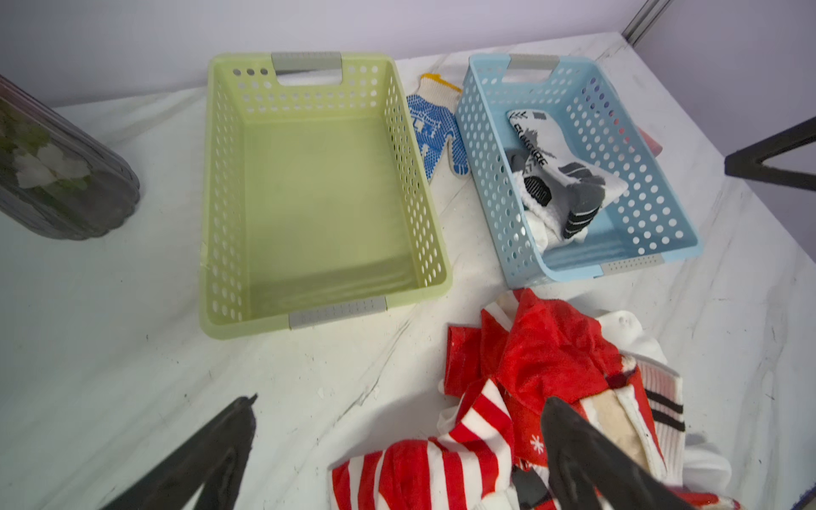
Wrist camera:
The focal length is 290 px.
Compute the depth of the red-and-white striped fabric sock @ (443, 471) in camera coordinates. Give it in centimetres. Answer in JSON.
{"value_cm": 22.3}
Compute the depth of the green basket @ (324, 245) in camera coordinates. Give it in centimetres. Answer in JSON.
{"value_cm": 33.9}
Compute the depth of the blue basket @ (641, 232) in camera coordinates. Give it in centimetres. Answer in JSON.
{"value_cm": 37.9}
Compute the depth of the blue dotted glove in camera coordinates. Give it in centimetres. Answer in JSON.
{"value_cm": 44.0}
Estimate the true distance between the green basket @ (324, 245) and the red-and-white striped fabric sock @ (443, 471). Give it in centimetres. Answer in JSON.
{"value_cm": 23.8}
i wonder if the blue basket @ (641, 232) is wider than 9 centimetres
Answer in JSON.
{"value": true}
